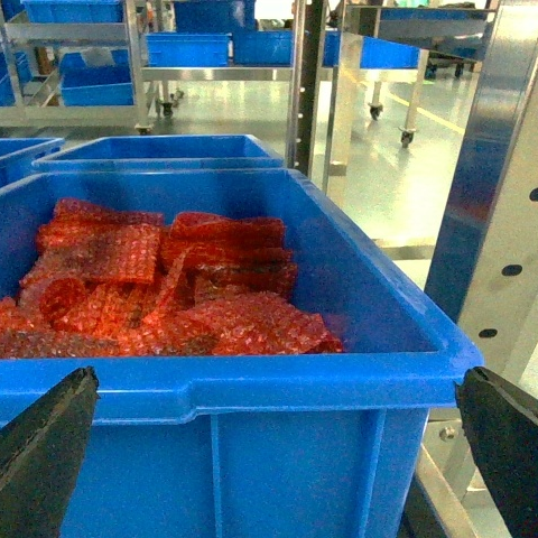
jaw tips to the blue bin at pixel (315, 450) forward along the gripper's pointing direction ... 53 mm
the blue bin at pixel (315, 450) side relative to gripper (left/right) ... right
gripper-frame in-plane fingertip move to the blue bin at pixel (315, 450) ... right by 25 mm, then down by 88 mm
